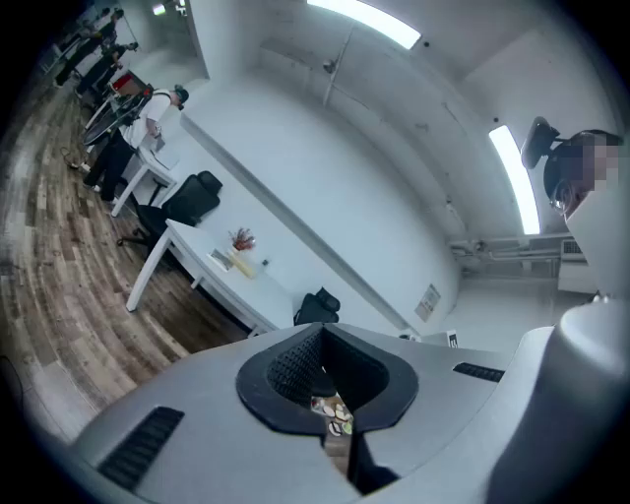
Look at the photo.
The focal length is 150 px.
Please report the distance between the lens and point column 409, row 180.
I'd estimate 2.01 m.

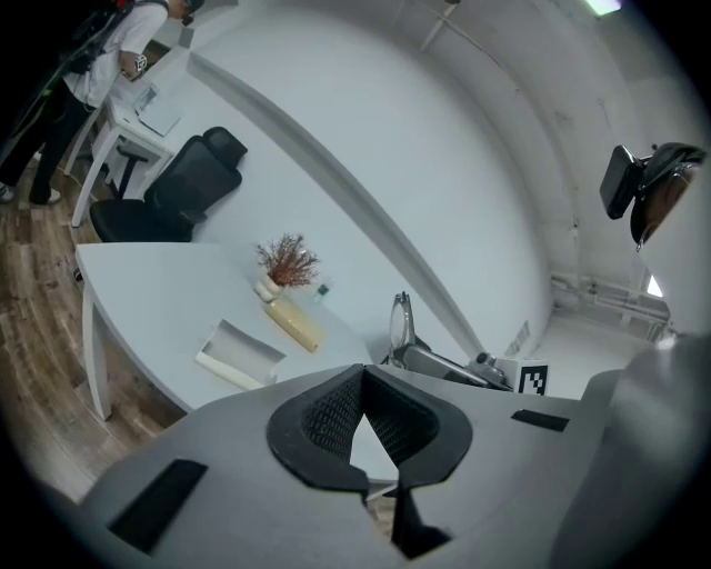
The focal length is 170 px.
Please report the distance between the lens and point column 223, row 217.
I'd estimate 0.91 m.

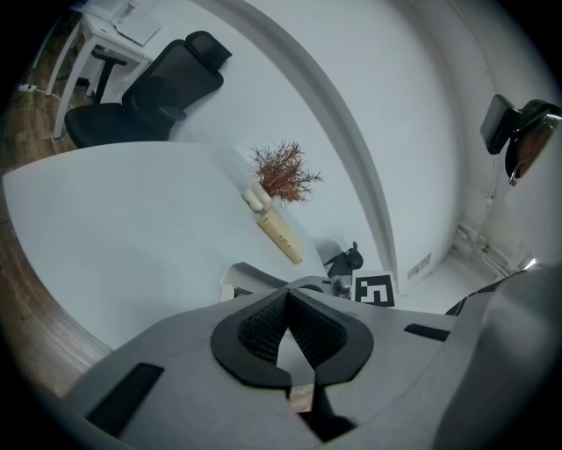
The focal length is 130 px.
Please report the distance between the lens and point column 262, row 182.
I'd estimate 0.44 m.

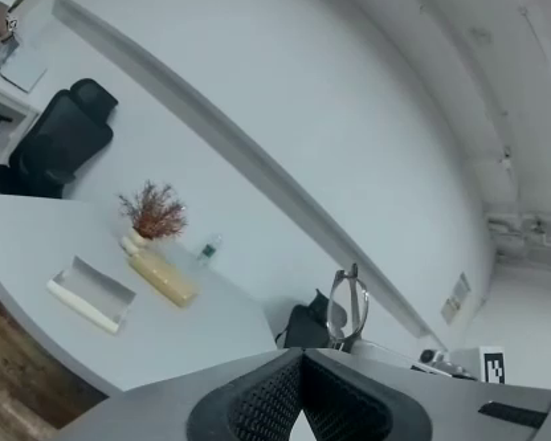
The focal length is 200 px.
Please report the distance between the lens and point column 371, row 237.
I'd estimate 1.32 m.

